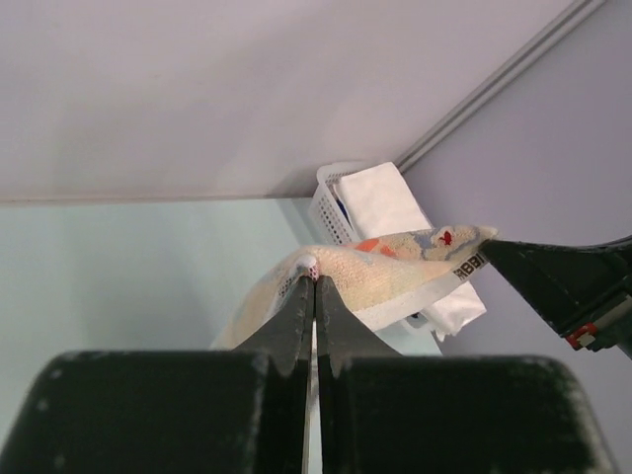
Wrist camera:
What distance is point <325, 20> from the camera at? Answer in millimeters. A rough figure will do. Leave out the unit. 431
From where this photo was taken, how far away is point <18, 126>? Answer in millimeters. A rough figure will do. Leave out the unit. 388
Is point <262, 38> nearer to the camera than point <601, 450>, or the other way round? point <601, 450>
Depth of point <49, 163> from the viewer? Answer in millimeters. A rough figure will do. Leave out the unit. 448
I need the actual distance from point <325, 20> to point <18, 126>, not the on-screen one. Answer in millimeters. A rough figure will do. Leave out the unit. 340
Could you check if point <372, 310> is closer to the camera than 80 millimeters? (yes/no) no
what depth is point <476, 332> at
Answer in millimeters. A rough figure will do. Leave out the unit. 815
